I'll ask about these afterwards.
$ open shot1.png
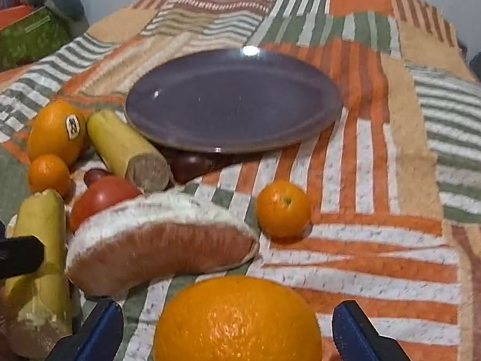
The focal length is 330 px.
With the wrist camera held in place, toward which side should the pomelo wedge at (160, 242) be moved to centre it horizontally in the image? right
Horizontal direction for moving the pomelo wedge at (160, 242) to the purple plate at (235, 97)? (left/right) right
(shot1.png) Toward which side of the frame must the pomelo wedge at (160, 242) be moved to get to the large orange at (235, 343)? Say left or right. right
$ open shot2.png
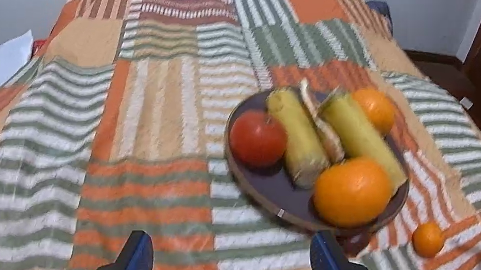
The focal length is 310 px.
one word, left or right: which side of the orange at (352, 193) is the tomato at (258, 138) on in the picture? left
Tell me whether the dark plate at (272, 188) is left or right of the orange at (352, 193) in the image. left
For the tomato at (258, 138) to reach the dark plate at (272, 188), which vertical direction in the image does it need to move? down
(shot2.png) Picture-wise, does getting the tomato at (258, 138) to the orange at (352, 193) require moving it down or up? down
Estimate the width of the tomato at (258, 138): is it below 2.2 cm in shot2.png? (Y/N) N
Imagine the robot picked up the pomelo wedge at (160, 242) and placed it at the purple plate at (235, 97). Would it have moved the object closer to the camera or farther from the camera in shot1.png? farther
